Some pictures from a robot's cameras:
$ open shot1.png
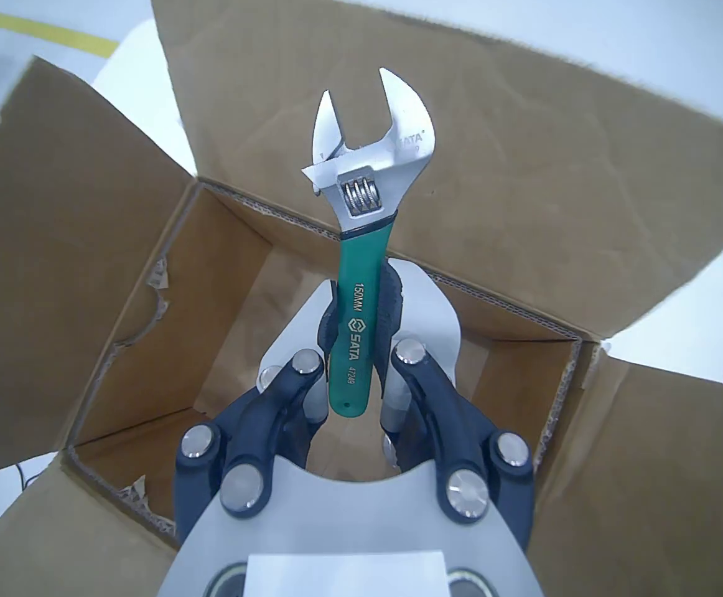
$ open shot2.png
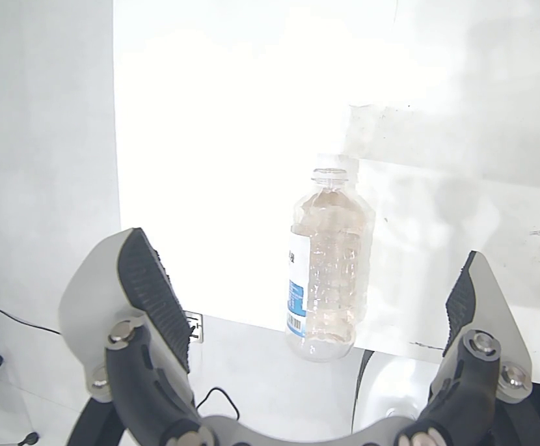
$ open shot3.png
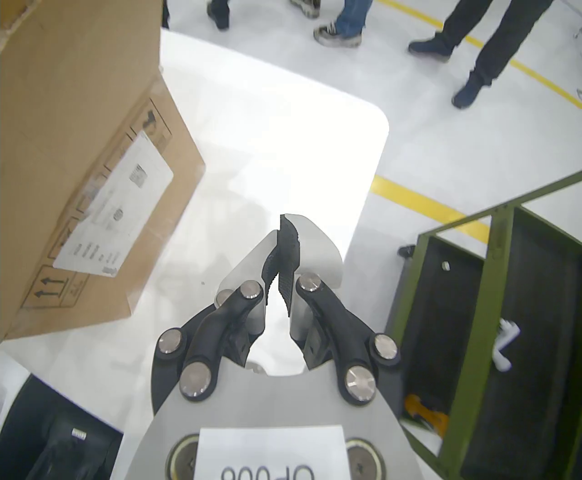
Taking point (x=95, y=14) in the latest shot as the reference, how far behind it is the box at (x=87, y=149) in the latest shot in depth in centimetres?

5.6 centimeters

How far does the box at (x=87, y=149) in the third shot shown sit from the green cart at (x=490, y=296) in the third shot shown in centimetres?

73.7 centimeters

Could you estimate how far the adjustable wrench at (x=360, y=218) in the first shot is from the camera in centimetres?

11.4 centimeters

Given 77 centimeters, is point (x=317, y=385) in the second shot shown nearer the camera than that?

no

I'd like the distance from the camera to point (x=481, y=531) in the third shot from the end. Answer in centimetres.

5.5 centimeters

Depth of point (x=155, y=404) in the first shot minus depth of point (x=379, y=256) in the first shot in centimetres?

15.9 centimeters

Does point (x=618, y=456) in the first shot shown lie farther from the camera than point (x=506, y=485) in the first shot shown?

yes

